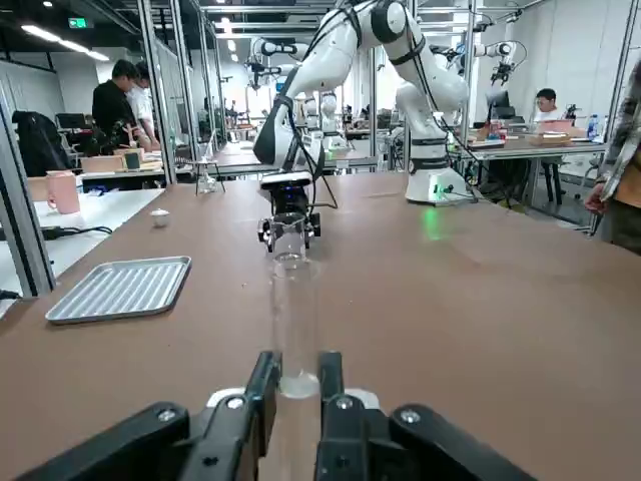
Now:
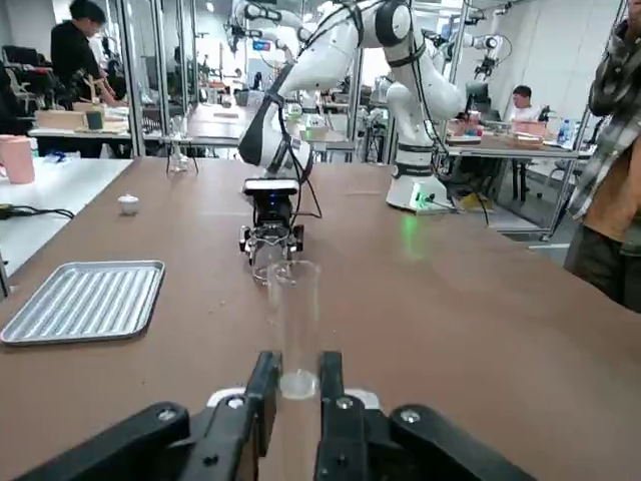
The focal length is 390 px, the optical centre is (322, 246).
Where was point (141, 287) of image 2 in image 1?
[170, 276]
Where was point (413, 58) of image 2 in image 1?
[413, 54]
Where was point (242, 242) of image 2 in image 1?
[261, 232]
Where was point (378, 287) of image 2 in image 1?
[395, 263]
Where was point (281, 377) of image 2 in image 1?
on the gripper
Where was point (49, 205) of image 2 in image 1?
[91, 225]
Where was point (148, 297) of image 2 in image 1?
[175, 283]
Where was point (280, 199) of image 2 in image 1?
[296, 192]
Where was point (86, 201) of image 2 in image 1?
[124, 220]
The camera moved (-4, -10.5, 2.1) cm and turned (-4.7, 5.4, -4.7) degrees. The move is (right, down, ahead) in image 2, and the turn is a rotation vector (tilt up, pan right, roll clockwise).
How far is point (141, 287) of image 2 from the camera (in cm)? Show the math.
Match in image 1: (170, 276)
Lens distortion: small
Without the rotation = (170, 276) rotated by (4.7, -5.4, 4.7) degrees = (126, 230)
Disparity in y = 230 − 287 = -57 px
Pixels from centre = 230 − 246 = -16 px
Depth = (focal length × move down − pixels from centre × move ahead) ÷ disparity = (390 × (-10.5) − (-16) × 2.1) ÷ (-57) = (-4095 − (-33.6)) ÷ (-57) = -4061.4 ÷ (-57) = 71.3 cm
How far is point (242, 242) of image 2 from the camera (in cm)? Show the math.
Match in image 1: (261, 232)
Lens distortion: small
Without the rotation = (261, 232) rotated by (4.7, -5.4, 4.7) degrees = (225, 193)
Disparity in y = 193 − 242 = -49 px
Pixels from centre = 193 − 246 = -53 px
Depth = (focal length × move down − pixels from centre × move ahead) ÷ disparity = (390 × (-10.5) − (-53) × 2.1) ÷ (-49) = (-4095 − (-111.3)) ÷ (-49) = -3983.7 ÷ (-49) = 81.3 cm
